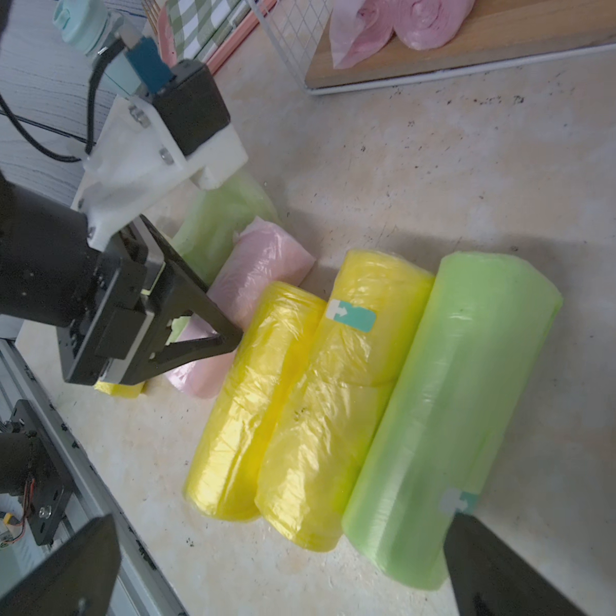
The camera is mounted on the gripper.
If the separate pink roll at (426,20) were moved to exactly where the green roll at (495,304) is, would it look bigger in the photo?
Yes
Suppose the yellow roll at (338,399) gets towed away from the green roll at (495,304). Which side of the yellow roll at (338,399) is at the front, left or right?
Left
